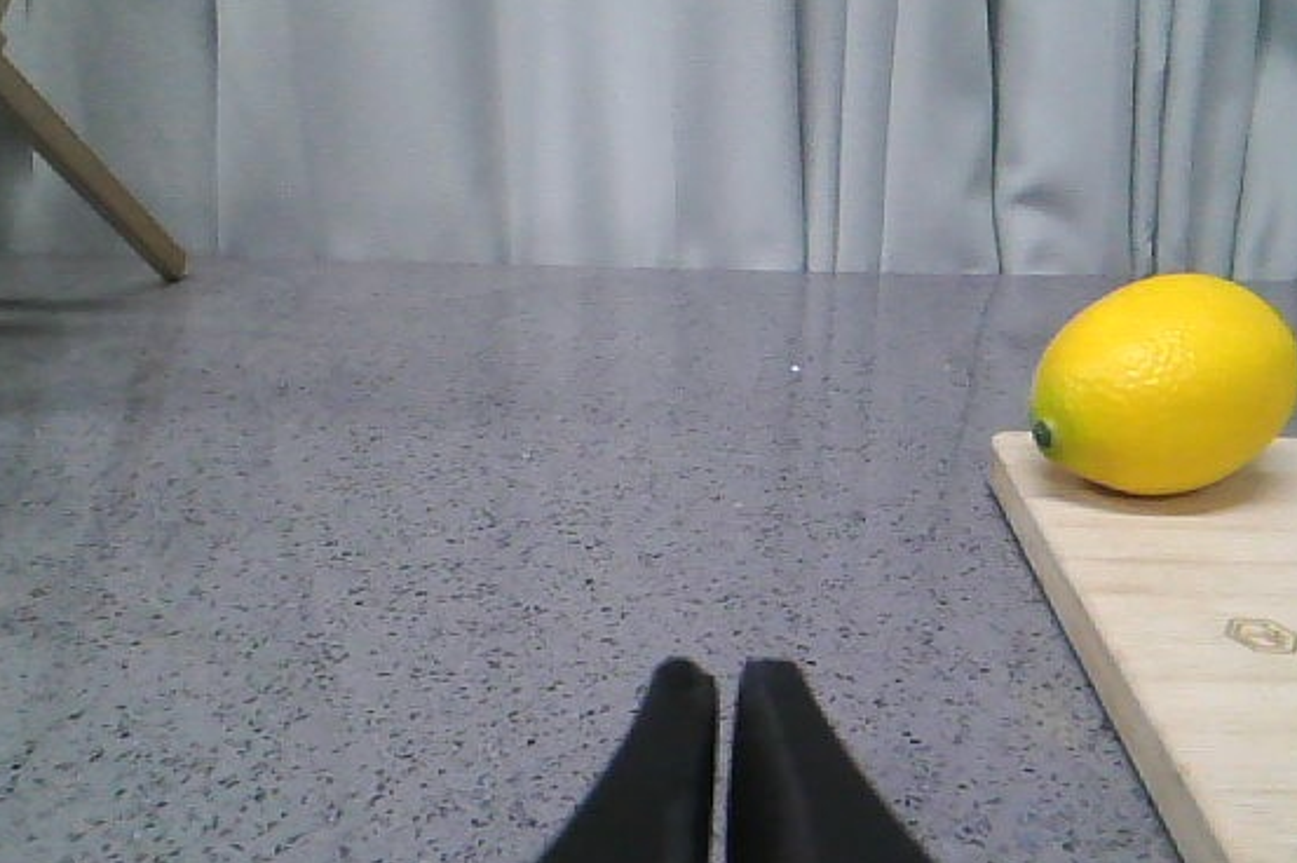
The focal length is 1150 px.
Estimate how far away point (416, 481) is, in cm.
41.5
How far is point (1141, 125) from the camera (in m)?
0.695
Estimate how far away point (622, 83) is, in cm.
71.0
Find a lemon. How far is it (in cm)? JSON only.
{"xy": [1164, 383], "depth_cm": 33.7}
